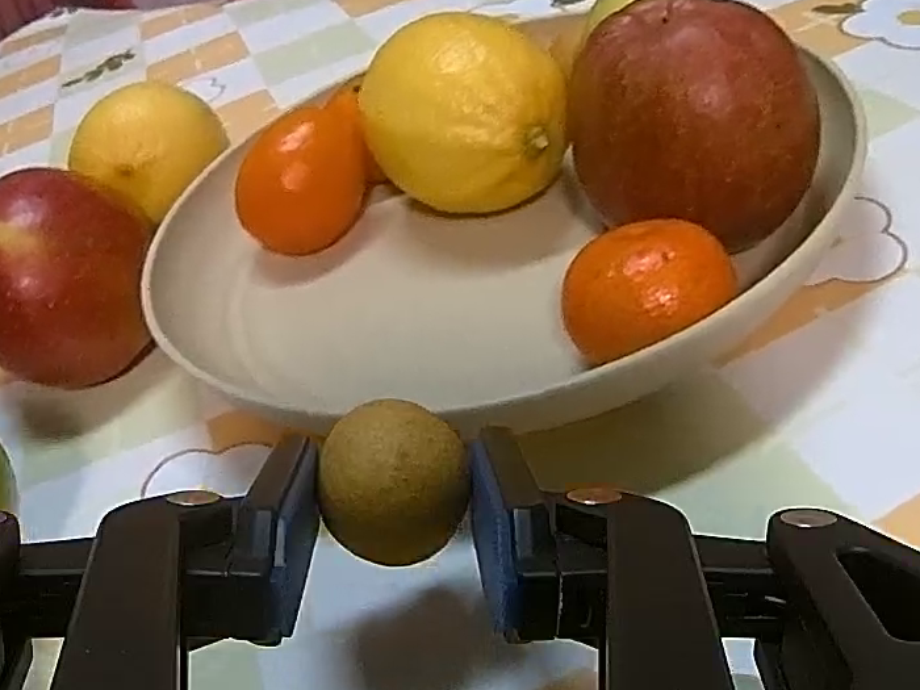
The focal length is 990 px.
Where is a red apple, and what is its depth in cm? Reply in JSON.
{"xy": [47, 256], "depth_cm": 25.0}
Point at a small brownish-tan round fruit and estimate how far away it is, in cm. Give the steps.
Pixel: (391, 483)
Endpoints: (392, 400), (392, 565)
Size in pixels = 565 − 400 = 165 px
Actual size ≈ 2.3 cm
Depth = focal length × actual size ÷ size in pixels = 990 × 2.3 ÷ 165 = 13.8 cm
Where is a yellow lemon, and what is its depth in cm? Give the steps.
Pixel: (456, 96)
Endpoints: (463, 13), (463, 213)
Size in pixels = 213 − 13 = 200 px
Actual size ≈ 5.4 cm
Depth = focal length × actual size ÷ size in pixels = 990 × 5.4 ÷ 200 = 26.7 cm
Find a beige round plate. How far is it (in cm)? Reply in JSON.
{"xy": [435, 310], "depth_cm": 25.0}
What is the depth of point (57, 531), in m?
0.224
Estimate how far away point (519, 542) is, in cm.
9.9
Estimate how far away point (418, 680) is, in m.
0.161
